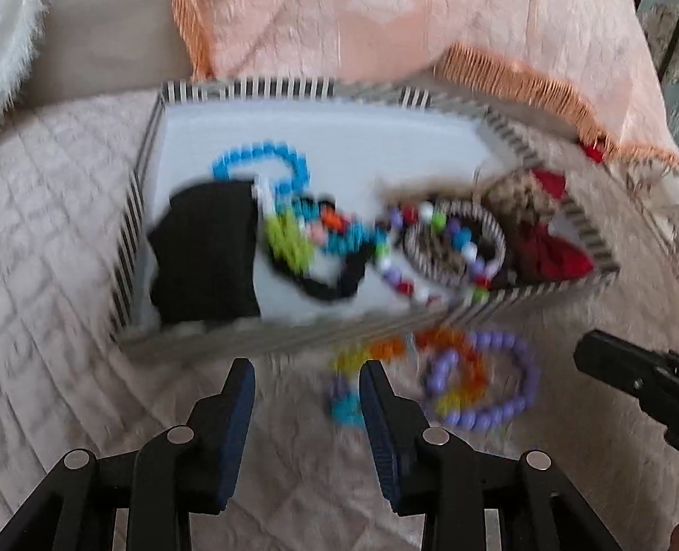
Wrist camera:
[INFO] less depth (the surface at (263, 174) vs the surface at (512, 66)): The surface at (263, 174)
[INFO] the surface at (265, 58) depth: 33.1 cm
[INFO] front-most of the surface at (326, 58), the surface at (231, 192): The surface at (231, 192)
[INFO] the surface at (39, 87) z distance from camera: 28.0 cm
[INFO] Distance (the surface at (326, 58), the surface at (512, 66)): 24.0 cm
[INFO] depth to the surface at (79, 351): 13.7 cm
